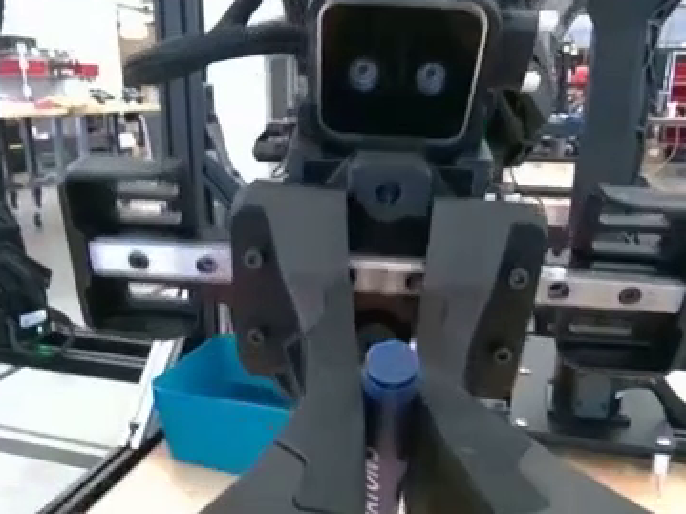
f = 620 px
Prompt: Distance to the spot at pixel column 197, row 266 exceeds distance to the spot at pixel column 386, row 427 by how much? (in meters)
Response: 0.089m

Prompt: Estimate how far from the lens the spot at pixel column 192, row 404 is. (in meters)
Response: 0.460m

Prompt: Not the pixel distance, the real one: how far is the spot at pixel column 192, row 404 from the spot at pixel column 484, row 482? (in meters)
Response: 0.424m

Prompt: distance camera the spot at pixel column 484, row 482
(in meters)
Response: 0.066m

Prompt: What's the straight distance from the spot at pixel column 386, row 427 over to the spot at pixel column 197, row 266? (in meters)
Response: 0.104m

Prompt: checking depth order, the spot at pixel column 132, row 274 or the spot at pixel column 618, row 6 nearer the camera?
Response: the spot at pixel column 132, row 274

